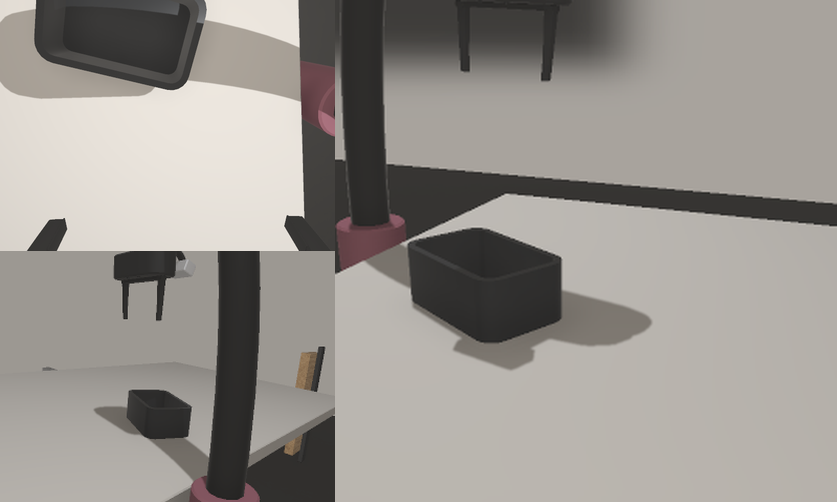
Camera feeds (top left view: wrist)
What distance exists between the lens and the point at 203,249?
42.3 centimetres

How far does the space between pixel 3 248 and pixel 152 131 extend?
0.320 metres

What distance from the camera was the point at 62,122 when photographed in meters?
0.323

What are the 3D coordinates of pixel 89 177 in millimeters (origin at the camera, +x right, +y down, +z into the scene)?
(-116, 77, 357)

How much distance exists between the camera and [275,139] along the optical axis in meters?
0.352

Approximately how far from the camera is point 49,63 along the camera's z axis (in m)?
0.295

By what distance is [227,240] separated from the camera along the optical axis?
41.9 cm

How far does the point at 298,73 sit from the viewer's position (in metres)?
0.318

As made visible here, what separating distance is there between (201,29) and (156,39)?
0.236 feet

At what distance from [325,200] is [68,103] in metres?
1.779

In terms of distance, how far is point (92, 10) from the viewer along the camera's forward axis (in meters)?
0.274

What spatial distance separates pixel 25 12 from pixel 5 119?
138 millimetres

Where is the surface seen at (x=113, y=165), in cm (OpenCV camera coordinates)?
(-7.9, 5.9, 35.2)

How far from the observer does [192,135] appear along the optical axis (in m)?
0.342

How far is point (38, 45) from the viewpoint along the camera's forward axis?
232 millimetres

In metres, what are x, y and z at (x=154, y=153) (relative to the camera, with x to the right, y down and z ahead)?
(-0.018, 0.040, 0.348)
